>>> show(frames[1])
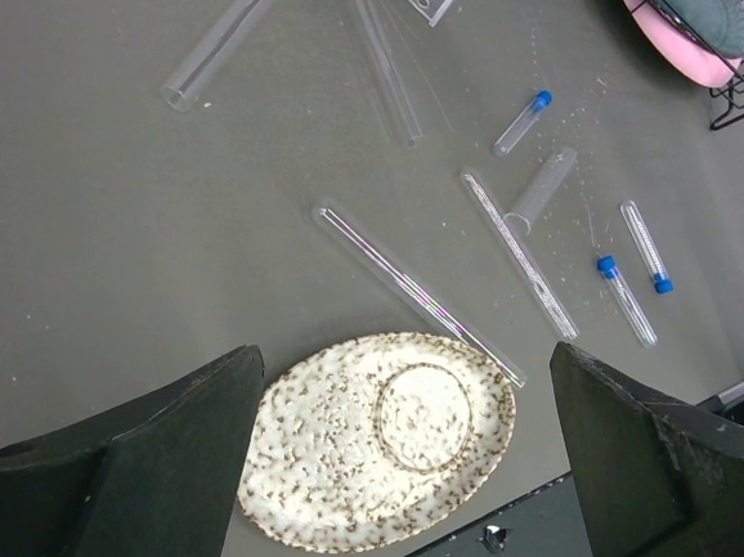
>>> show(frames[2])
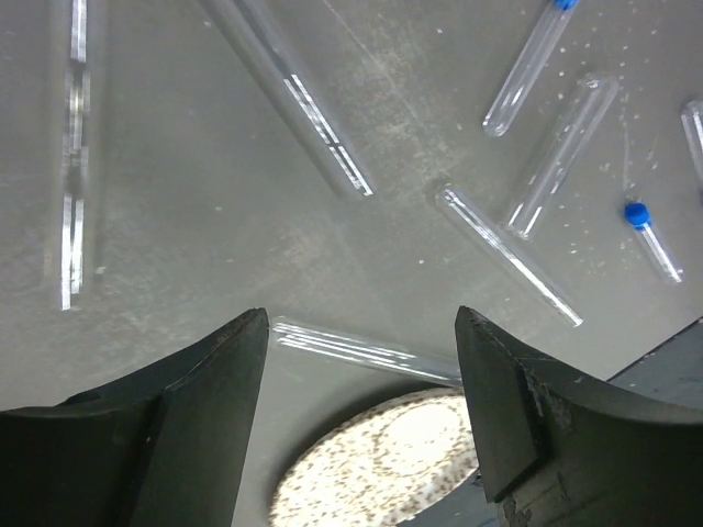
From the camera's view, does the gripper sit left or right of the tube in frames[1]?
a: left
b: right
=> b: right
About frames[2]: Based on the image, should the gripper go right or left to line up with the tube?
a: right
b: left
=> a: right
